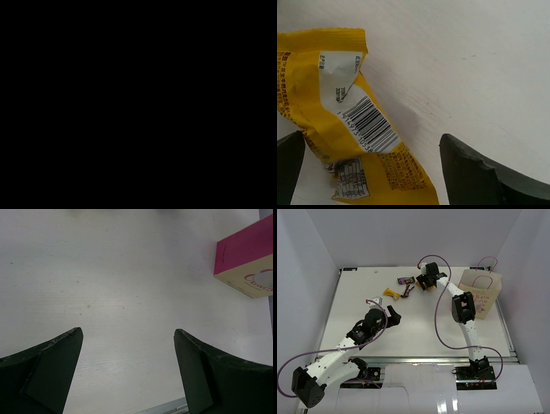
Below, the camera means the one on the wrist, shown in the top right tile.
<question>How big is the gap between the gripper tips and the yellow packet located at (335, 119)? Reply in plain English.</question>
<answer>Around 0.029 m, I'd say.</answer>
